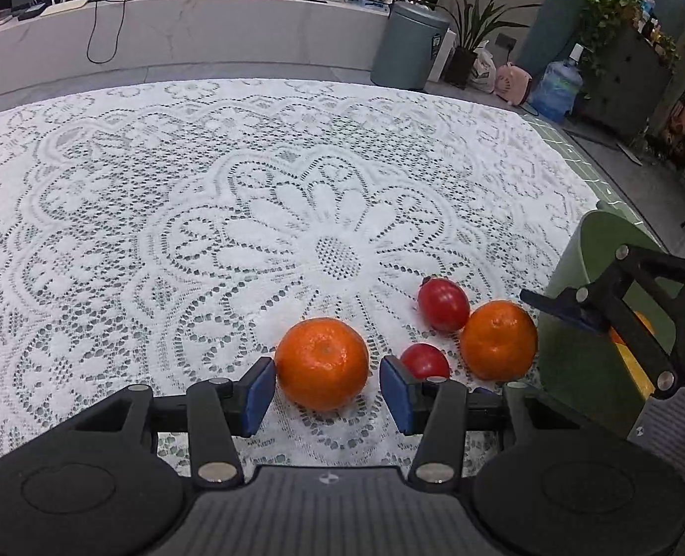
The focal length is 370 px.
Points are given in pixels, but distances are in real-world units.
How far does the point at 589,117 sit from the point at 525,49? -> about 0.77 m
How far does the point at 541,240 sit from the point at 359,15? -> about 1.50 m
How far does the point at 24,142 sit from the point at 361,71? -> about 1.63 m
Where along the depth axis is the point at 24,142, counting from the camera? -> about 0.24 m
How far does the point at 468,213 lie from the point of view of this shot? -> about 0.31 m
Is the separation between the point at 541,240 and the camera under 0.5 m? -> yes
